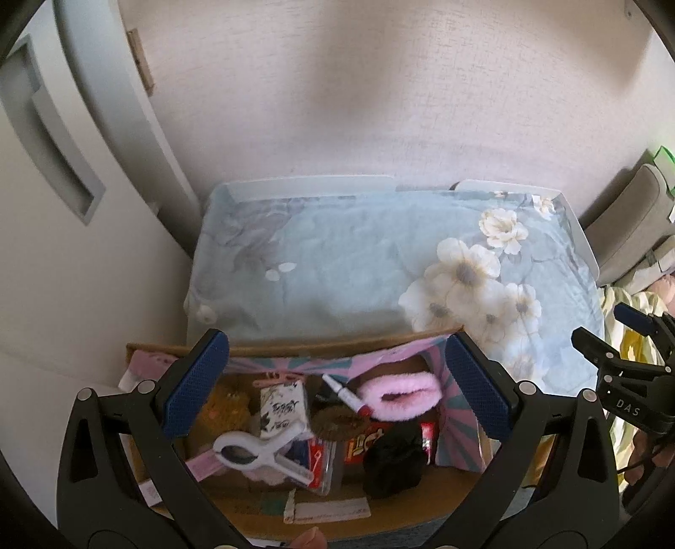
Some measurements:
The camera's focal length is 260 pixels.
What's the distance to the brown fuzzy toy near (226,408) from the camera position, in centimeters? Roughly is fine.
21
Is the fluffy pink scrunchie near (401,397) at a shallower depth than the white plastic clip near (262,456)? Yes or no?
no
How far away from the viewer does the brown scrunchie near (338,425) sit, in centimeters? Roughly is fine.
21
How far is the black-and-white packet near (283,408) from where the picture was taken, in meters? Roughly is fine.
0.22
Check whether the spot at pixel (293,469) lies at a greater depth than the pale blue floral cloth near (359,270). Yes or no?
no
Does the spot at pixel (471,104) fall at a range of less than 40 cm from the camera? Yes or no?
yes
